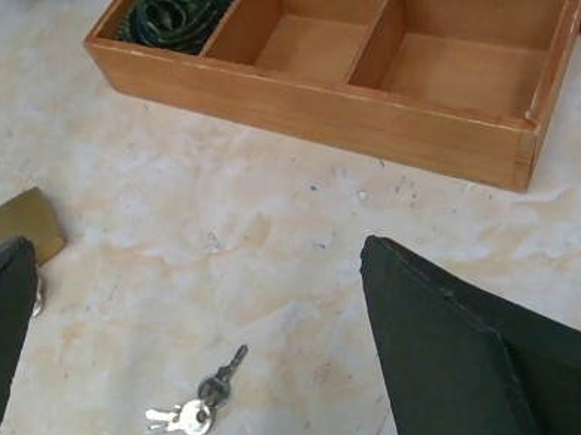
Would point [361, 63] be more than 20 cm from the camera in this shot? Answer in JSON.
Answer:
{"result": true}
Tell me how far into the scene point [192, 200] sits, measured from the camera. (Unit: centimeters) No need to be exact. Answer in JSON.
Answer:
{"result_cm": 33}
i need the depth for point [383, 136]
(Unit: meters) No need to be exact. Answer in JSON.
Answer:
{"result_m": 0.29}
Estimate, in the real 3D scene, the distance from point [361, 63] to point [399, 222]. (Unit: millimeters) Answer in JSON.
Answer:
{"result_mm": 81}
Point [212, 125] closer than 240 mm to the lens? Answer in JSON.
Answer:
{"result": false}
